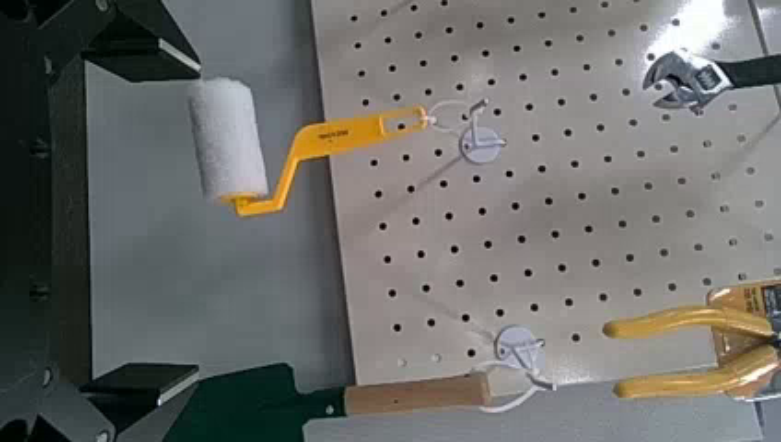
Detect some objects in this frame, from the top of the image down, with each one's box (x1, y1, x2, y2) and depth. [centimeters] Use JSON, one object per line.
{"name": "white pegboard", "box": [313, 0, 781, 383], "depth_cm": 34.0}
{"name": "yellow paint roller", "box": [190, 79, 427, 217], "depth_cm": 26.0}
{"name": "yellow handled pliers", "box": [602, 306, 779, 398], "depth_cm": 24.0}

